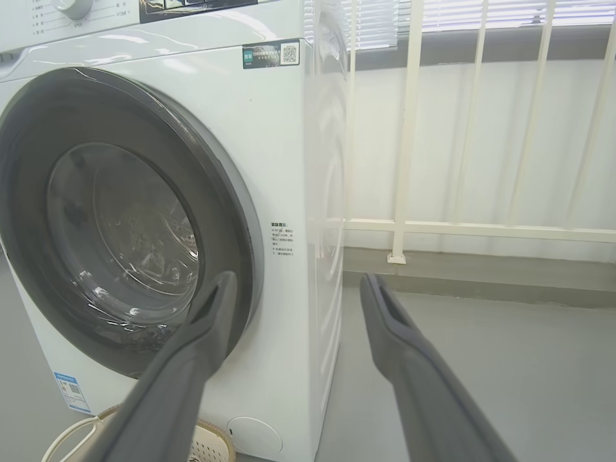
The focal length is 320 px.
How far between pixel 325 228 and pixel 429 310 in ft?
2.589

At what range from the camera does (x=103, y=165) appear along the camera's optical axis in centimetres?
51.9

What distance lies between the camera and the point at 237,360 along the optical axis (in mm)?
508

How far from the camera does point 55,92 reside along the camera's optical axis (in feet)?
1.290

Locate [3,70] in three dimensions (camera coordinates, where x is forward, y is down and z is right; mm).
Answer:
(450, -244, -459)

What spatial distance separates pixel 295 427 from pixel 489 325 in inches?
31.68

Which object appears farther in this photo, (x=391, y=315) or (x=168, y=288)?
(x=168, y=288)

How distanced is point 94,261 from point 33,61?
334mm

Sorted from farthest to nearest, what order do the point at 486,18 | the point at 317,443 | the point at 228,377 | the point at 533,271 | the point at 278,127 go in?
1. the point at 533,271
2. the point at 486,18
3. the point at 317,443
4. the point at 228,377
5. the point at 278,127

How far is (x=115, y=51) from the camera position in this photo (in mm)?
404

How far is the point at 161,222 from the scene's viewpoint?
0.515 m

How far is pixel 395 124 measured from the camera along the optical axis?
127.1 centimetres

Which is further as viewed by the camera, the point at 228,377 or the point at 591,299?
the point at 591,299

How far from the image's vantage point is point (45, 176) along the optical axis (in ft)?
1.574

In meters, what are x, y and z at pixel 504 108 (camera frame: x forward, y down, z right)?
(1.169, -0.426, 0.685)

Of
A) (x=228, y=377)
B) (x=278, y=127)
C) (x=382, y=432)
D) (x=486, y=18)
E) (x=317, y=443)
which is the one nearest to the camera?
(x=278, y=127)

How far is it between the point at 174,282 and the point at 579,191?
4.379 ft

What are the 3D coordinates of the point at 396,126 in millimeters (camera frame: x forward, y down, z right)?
(1272, -399, 335)

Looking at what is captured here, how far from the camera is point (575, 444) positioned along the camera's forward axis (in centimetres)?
63.0

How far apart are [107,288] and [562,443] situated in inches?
38.53

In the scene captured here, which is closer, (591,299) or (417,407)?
(417,407)

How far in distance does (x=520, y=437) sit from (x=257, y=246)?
71.2 cm

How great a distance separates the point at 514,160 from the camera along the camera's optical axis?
1208mm
